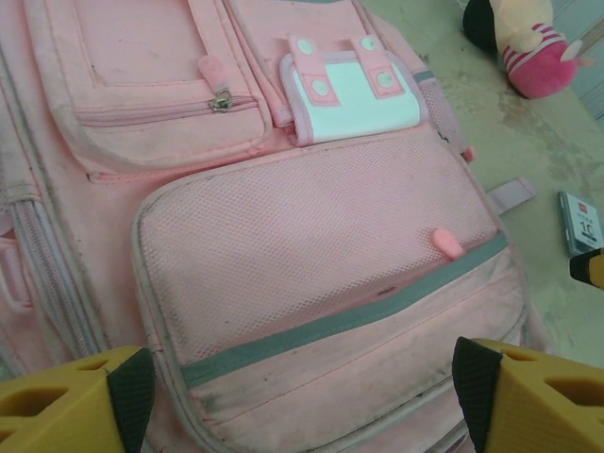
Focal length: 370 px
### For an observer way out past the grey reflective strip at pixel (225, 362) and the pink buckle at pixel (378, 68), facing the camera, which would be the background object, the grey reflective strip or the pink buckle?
the grey reflective strip

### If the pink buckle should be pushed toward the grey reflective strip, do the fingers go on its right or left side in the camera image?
right

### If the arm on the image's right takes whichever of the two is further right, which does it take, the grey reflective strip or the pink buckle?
the pink buckle

